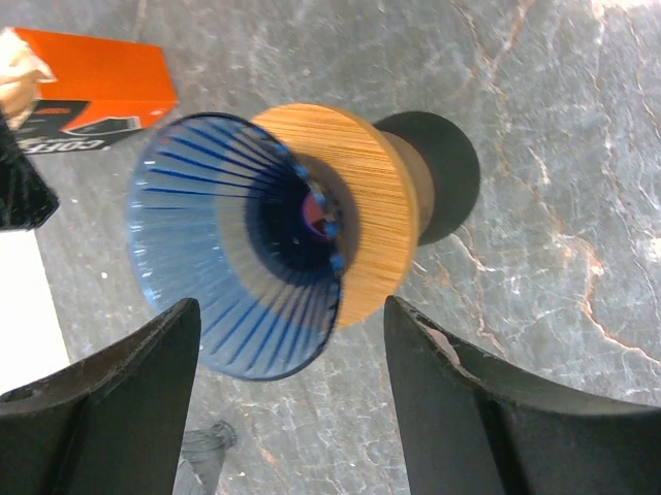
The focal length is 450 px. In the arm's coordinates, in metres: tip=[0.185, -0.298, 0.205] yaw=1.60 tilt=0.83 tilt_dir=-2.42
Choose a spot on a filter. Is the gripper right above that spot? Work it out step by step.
Filter: at (235, 217)
Where the gripper would land: (355, 268)
Offset right in the image: about -0.055 m
Offset up in the image: about 0.018 m
Image right, in the arm's axes = (cos(yaw), sin(yaw)) = (cos(1.60), sin(1.60)) = (-0.029, 1.000)
Image up, in the arm's axes = (-sin(yaw), cos(yaw)) = (-1.000, -0.029)
Move = offset right * image right + offset up * image up = -0.055 * (-0.029, 1.000) + 0.018 * (-1.000, -0.029) = (-0.016, -0.056) m
Goal = tip + move = (0.185, -0.298) + (-0.016, -0.056) = (0.169, -0.354) m
Length of the move = sqrt((-0.016)^2 + (-0.056)^2) = 0.058 m
Lined up (within 0.02 m)? 0.058 >= 0.02, so no
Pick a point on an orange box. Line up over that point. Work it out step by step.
Orange box: at (87, 95)
Where the gripper would land: (355, 268)
Offset right in the image: about -0.249 m
Offset up in the image: about 0.079 m
Image right, in the arm's axes = (cos(yaw), sin(yaw)) = (cos(1.60), sin(1.60)) = (-0.029, 1.000)
Image up, in the arm's axes = (-sin(yaw), cos(yaw)) = (-1.000, -0.029)
Move = offset right * image right + offset up * image up = -0.249 * (-0.029, 1.000) + 0.079 * (-1.000, -0.029) = (-0.072, -0.251) m
Goal = tip + move = (0.185, -0.298) + (-0.072, -0.251) = (0.113, -0.549) m
Length of the move = sqrt((-0.072)^2 + (-0.251)^2) = 0.261 m
Lined up before the move (within 0.02 m)? 0.261 >= 0.02, so no
